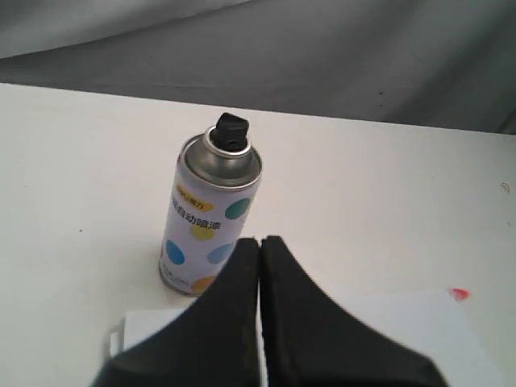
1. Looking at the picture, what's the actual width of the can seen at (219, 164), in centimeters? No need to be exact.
Approx. 5cm
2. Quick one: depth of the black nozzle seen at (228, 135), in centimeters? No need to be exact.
Approx. 25cm
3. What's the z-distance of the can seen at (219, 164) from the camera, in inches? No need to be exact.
Approx. 10in
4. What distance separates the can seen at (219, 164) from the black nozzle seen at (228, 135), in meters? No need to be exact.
Approx. 0.02m
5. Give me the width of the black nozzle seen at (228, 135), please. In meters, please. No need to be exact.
Approx. 0.02m
